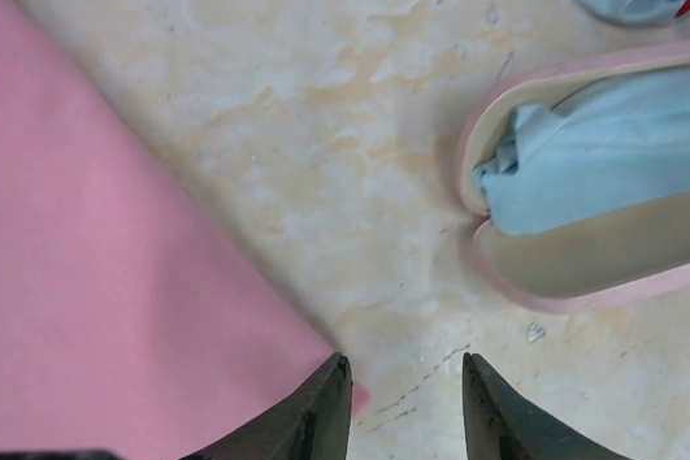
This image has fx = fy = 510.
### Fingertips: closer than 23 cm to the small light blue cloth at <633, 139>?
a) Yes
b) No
a)

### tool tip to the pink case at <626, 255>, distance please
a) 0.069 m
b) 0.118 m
b)

